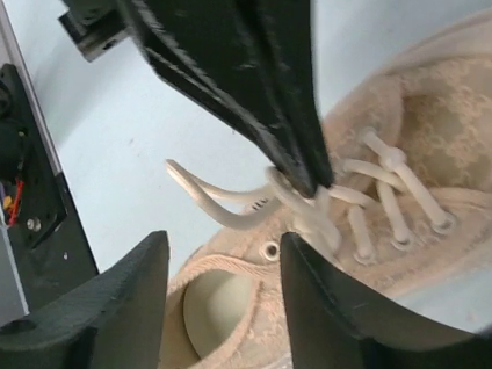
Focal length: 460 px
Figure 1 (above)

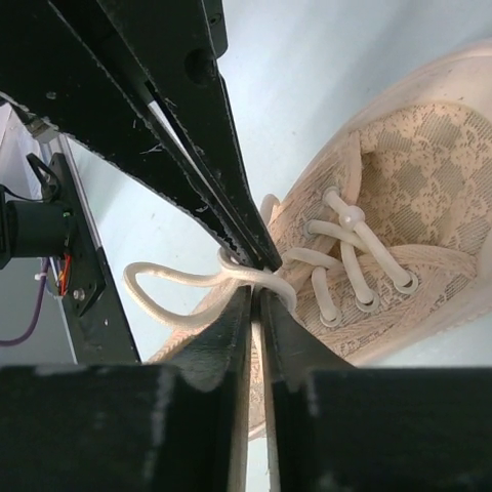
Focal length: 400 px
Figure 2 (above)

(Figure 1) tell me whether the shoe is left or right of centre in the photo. Right.
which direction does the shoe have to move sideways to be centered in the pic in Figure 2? Left.
